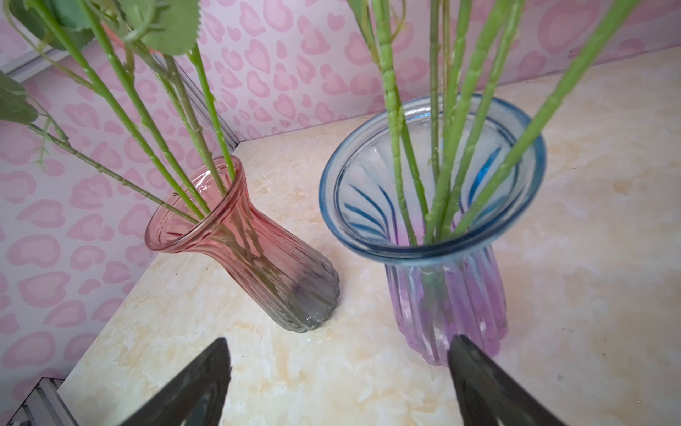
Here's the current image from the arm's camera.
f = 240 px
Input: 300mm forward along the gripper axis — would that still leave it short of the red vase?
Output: Nope.
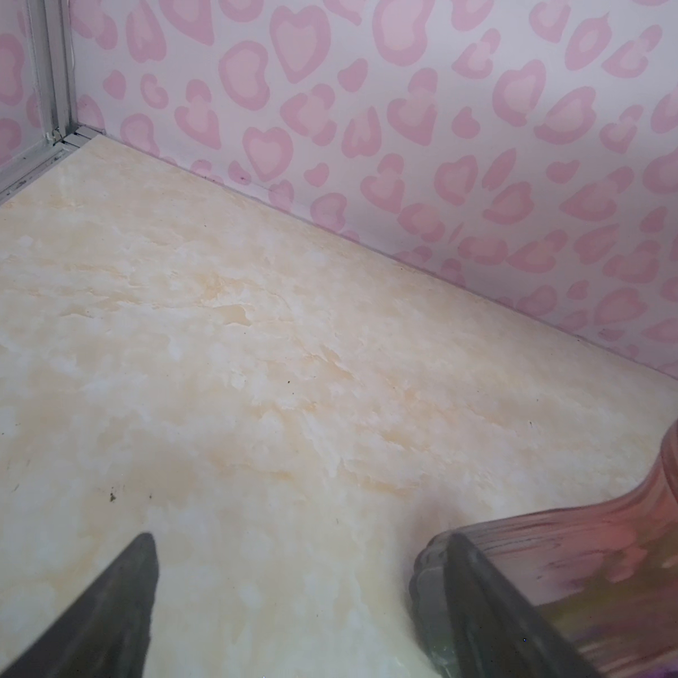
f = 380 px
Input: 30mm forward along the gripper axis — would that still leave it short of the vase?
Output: Yep.
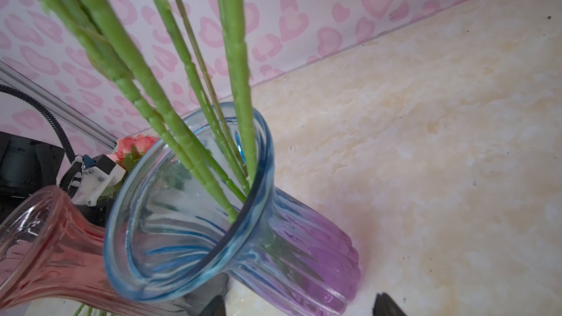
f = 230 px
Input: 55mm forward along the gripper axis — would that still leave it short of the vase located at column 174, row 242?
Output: Nope.
